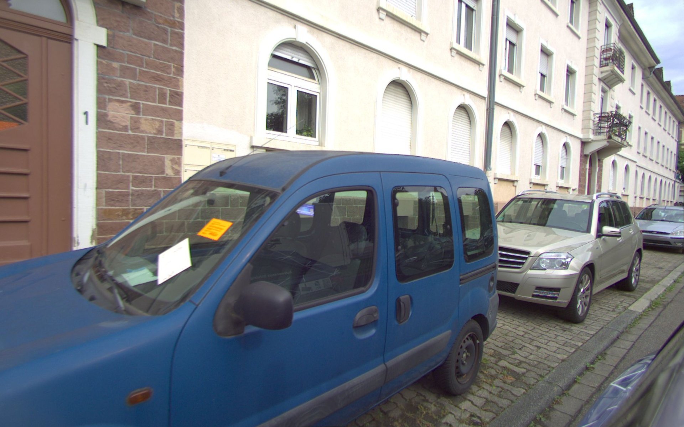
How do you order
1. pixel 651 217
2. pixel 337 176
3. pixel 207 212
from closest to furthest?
1. pixel 337 176
2. pixel 207 212
3. pixel 651 217

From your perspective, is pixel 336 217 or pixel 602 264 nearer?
pixel 336 217

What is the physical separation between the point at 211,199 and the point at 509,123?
11.6m

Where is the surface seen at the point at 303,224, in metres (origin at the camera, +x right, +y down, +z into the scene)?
(-0.24, 0.11, 2.55)

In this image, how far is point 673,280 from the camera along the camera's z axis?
7.04 m

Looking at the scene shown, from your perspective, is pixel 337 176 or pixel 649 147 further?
pixel 649 147

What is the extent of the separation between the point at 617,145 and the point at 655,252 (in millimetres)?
8365

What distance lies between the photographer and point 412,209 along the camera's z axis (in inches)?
94.7

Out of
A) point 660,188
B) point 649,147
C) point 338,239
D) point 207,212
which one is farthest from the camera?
point 660,188

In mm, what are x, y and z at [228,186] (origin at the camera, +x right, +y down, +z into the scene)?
(-590, -117, 1909)

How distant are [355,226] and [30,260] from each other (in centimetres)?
231

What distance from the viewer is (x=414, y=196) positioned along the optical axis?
7.41 ft

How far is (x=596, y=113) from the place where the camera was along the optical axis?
1568 centimetres

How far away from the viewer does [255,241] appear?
3.00 meters

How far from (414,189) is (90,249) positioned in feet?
6.54

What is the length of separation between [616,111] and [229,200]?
77.3 ft

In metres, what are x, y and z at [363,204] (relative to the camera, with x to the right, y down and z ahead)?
(0.15, -0.03, 2.00)

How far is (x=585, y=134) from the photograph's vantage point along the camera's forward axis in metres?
15.5

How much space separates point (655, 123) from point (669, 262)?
2493cm

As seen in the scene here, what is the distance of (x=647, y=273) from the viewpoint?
7.69 meters

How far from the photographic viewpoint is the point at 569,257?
4190 mm

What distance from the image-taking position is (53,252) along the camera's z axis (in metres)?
2.12

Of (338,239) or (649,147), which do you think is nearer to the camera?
(338,239)
